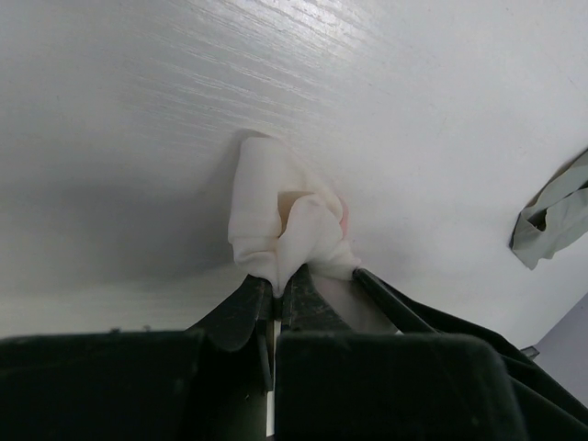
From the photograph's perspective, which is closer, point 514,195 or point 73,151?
point 73,151

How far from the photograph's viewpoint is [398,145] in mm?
160

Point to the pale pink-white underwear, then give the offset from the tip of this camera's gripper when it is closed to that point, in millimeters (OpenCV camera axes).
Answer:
[280,215], offset (0, -20, -13)

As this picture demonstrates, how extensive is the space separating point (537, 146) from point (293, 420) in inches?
10.05

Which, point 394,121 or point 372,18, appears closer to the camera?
point 372,18

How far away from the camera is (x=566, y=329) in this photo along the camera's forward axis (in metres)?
0.666

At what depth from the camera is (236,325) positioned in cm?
7.9

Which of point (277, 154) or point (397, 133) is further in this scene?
point (397, 133)

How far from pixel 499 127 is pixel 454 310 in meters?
0.192

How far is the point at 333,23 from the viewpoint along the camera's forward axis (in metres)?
0.112

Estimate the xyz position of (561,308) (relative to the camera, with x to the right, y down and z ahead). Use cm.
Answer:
(42.8, 13.3, 57.4)

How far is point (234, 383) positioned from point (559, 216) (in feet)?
1.108

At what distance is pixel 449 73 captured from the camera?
0.489ft

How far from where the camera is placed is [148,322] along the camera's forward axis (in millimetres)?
150

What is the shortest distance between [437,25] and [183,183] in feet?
0.358

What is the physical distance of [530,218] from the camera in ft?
0.907

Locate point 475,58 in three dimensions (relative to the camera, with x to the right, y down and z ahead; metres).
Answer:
(0.076, -0.071, 0.152)

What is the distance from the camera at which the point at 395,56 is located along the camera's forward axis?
131 mm
